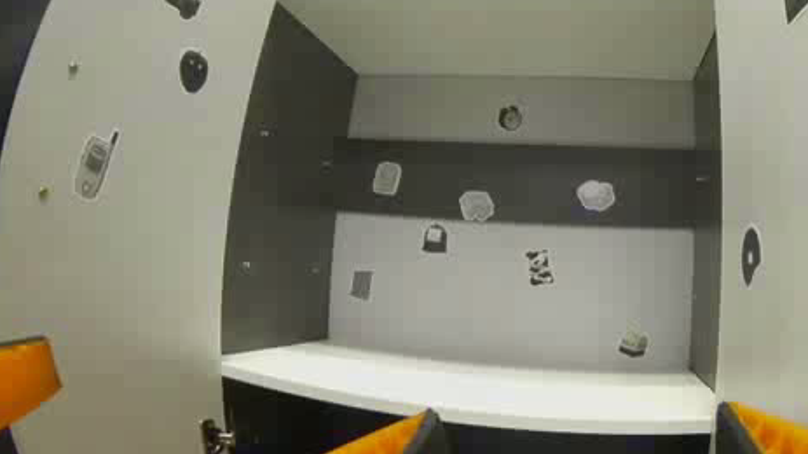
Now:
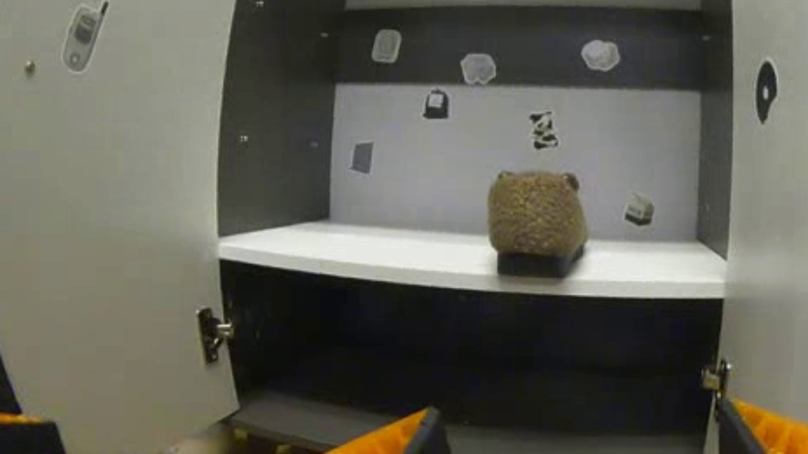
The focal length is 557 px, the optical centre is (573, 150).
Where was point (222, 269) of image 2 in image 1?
[225, 386]
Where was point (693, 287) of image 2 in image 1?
[683, 422]
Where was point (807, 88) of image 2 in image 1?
[787, 255]
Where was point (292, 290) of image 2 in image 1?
[293, 414]
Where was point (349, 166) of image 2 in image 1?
[349, 292]
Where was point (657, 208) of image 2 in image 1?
[649, 341]
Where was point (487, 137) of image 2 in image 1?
[485, 271]
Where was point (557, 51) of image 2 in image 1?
[554, 190]
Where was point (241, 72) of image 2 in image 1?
[245, 200]
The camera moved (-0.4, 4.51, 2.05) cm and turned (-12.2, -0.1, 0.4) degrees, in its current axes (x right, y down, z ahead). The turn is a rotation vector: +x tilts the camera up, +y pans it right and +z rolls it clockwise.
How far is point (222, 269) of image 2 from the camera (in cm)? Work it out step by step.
In image 1: (225, 386)
Lens distortion: too large to triangulate
Depth by eye: about 46.6 cm
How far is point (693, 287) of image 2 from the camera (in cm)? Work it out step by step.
In image 1: (683, 422)
Lens distortion: too large to triangulate
Depth by eye: about 44.0 cm
